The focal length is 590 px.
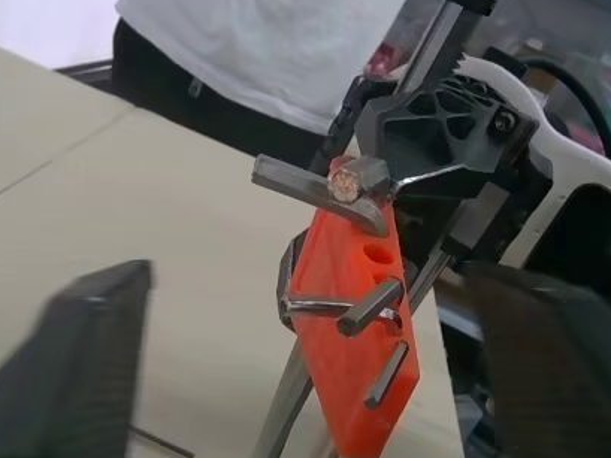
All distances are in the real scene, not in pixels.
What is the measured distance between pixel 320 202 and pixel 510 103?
102mm

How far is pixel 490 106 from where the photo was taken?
0.528 feet

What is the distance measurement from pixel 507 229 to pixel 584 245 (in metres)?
0.02

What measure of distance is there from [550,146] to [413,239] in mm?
48

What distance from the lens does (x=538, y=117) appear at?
17.8cm

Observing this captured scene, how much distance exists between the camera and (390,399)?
0.292ft

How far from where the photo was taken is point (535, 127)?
0.17 meters

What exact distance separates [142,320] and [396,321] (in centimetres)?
4.0

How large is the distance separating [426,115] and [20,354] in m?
0.11

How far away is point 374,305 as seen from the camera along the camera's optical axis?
0.296 ft

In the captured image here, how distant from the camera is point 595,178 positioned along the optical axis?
6.71 inches

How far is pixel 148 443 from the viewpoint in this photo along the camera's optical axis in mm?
298

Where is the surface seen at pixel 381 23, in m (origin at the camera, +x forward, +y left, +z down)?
(0.829, -0.103, -0.285)

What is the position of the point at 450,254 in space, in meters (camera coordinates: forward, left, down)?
(0.174, -0.041, 0.007)

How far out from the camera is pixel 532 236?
17.6cm

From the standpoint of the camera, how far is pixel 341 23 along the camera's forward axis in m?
0.81

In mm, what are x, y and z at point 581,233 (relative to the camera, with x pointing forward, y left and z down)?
(171, -77, 1)

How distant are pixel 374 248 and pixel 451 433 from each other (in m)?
0.37
